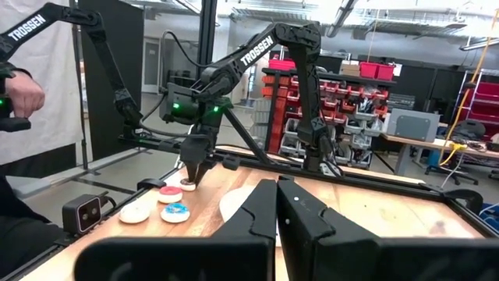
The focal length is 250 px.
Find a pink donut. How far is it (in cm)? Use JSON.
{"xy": [168, 190], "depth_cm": 51.8}
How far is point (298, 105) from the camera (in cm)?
243.5
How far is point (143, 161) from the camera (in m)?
2.85
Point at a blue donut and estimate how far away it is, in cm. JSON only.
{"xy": [175, 208], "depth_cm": 46.1}
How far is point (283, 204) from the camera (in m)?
0.08
